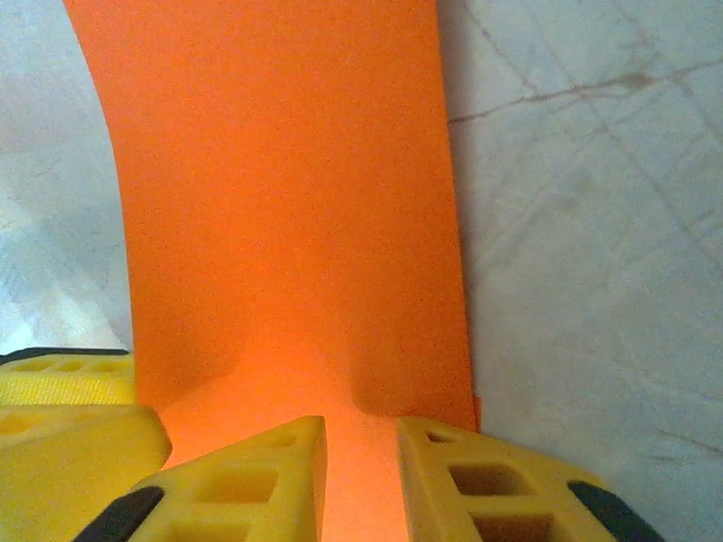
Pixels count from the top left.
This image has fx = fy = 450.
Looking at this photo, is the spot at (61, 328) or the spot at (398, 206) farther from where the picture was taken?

spot at (61, 328)

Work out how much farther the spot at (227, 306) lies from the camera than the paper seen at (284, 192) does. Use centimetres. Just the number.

3.0

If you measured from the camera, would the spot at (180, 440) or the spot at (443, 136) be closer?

spot at (443, 136)

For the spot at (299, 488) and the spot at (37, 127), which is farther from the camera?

spot at (37, 127)

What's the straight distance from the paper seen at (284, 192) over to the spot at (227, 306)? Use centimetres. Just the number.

4.3

